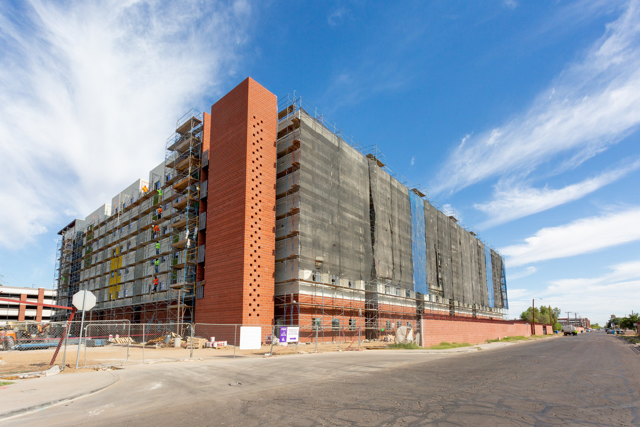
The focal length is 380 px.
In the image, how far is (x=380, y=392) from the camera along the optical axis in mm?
9734

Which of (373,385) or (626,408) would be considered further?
(373,385)

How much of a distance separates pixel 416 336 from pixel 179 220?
2822 centimetres

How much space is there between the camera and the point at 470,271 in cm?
7056

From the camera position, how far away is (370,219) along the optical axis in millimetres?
44938

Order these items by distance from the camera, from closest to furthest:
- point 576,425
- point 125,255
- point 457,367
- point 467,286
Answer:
point 576,425 → point 457,367 → point 125,255 → point 467,286

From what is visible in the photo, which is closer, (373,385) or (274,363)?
(373,385)

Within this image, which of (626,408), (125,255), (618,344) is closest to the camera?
(626,408)

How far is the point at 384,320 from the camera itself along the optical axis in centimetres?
4453

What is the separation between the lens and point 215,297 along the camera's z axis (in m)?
34.7

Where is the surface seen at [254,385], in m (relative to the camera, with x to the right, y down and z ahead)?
(-1.92, 5.05, 11.08)

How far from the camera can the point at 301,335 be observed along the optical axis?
34250 mm

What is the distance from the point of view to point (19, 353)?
23969mm

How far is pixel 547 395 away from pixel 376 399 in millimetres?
4340

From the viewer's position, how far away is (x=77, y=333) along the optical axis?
157ft

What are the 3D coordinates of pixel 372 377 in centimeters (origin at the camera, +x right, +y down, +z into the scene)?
(176, 549, 1266)

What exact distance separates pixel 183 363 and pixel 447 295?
4912cm

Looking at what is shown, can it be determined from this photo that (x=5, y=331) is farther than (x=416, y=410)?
Yes

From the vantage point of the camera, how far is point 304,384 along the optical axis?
11320 mm

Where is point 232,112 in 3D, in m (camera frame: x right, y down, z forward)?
(-8.74, -10.10, 37.78)

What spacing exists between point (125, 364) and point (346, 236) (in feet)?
84.5

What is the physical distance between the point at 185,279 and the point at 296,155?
17131 mm

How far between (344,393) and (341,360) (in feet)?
32.4
